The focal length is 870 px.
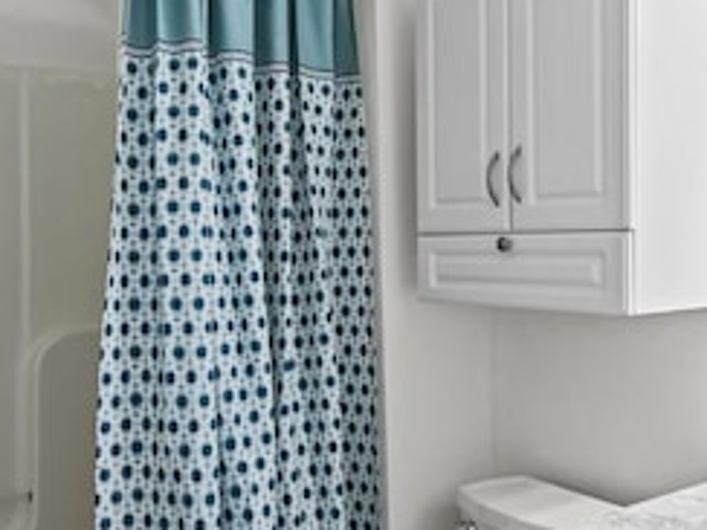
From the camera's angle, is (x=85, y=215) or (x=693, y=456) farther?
(x=85, y=215)

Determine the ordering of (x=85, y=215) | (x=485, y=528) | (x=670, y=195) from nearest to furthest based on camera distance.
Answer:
(x=670, y=195)
(x=485, y=528)
(x=85, y=215)

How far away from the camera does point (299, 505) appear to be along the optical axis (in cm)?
194

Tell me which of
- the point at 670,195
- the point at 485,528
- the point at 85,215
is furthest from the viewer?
the point at 85,215

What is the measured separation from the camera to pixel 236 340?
6.03 feet

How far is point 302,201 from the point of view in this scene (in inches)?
80.4

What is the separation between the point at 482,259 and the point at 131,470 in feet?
2.76

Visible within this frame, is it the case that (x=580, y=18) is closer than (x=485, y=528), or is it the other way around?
(x=580, y=18)

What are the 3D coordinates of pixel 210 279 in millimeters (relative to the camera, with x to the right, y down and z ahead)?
(-281, 29, 1790)

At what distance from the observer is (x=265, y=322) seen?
74.3 inches

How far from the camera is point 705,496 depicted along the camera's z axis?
5.28 ft

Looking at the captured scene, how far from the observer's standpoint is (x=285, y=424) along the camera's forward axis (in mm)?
1941

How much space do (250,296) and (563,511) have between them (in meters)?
0.83

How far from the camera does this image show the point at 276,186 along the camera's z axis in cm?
197

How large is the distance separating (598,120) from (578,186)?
0.43 ft

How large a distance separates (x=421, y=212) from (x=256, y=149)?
0.41 meters

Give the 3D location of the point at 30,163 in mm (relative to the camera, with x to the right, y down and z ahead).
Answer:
(-888, -284, 2521)

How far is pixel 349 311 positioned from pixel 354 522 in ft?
1.69

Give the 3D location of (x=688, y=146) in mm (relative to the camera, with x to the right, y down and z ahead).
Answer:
(653, -231, 1638)

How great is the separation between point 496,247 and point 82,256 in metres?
1.31

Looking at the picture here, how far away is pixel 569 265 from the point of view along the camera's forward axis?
65.6 inches

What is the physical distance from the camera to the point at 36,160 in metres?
2.53
